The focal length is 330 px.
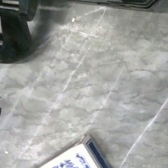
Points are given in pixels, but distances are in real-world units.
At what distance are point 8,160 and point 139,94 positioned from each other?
13.0cm

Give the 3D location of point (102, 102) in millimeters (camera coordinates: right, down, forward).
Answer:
(16, 15, 270)

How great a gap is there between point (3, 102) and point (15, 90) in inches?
0.63

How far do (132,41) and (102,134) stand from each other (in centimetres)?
8.1

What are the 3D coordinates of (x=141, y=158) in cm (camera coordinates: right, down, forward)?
(4.7, 6.0, 26.9)

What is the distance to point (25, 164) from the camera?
0.968 feet

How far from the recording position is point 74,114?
10.92 inches

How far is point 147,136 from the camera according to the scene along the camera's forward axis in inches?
10.44

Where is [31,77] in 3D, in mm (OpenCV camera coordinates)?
(-44, -6, 282)

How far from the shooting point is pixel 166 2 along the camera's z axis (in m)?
0.246

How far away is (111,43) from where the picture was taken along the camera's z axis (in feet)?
0.858

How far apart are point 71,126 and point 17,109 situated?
5.0 cm

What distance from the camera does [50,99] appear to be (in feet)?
0.921

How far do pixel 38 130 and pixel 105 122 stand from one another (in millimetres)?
59

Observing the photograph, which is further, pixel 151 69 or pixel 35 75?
pixel 35 75

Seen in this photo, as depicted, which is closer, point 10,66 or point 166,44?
point 166,44

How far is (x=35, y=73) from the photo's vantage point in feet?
0.921

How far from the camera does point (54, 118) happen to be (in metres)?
0.282

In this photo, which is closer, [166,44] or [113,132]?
[166,44]

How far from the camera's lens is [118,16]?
0.843 feet
